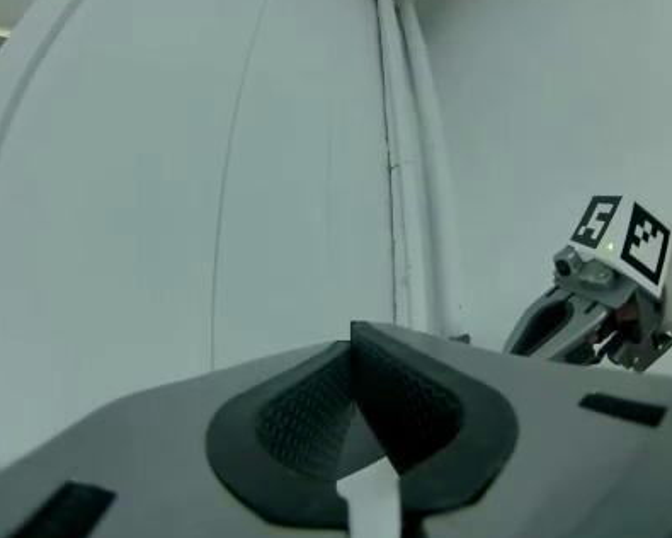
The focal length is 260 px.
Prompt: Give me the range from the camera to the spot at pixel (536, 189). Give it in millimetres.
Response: ~711 millimetres

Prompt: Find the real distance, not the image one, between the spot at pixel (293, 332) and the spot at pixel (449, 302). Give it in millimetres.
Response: ~520 millimetres

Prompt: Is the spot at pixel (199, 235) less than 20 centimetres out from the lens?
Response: No

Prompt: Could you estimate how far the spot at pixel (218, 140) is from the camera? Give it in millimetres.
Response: ~472 millimetres

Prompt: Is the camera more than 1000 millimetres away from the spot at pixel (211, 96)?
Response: No

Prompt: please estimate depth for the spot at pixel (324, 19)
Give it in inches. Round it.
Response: ~25 inches

